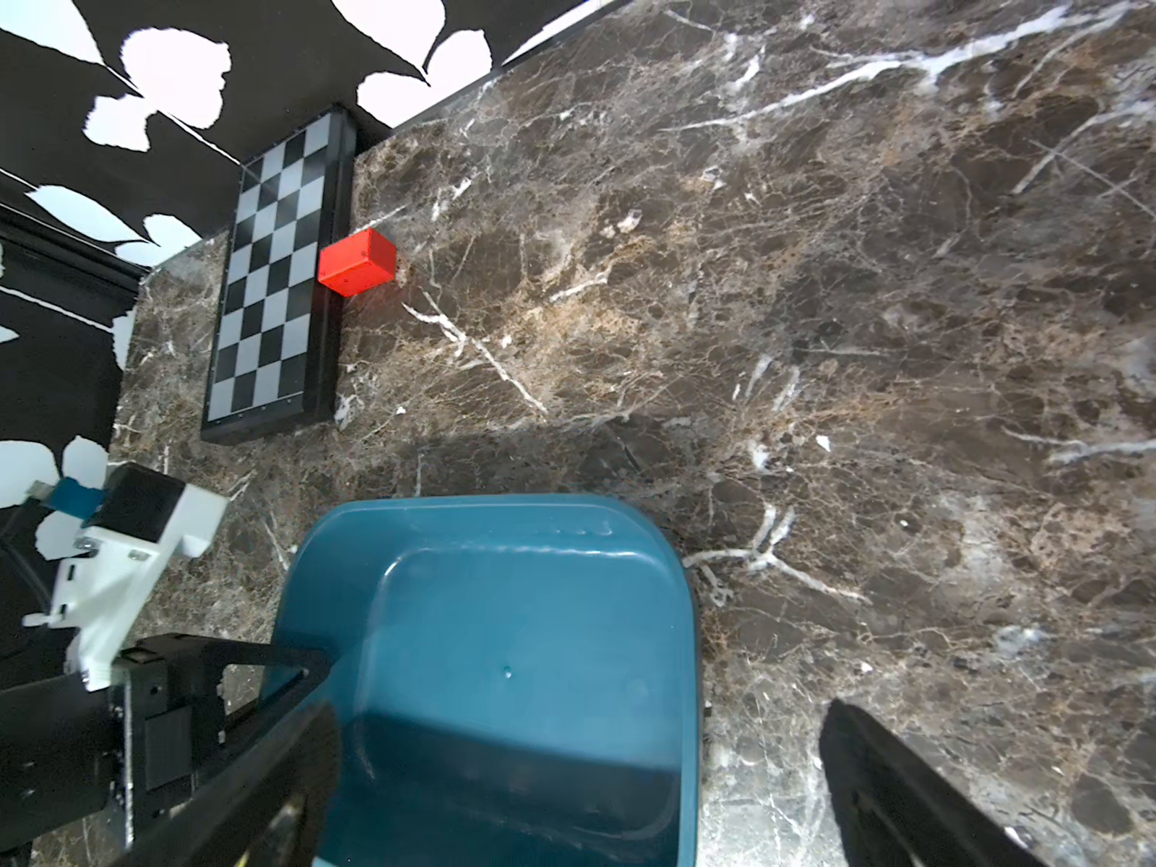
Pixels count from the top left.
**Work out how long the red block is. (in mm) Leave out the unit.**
68

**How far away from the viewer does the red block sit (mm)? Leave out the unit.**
389

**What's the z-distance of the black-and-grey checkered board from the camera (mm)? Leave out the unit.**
437

